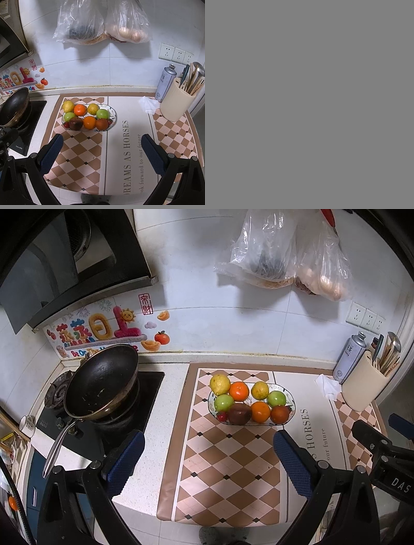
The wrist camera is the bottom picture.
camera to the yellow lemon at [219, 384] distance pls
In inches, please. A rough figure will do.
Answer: About 18 in
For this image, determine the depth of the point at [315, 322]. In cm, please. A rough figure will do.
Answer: About 43 cm
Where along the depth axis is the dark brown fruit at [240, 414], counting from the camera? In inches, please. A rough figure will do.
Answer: About 15 in
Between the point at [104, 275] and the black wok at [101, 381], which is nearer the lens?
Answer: The point at [104, 275]
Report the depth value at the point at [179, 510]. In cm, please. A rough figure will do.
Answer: About 29 cm
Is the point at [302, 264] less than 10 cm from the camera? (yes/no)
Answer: No
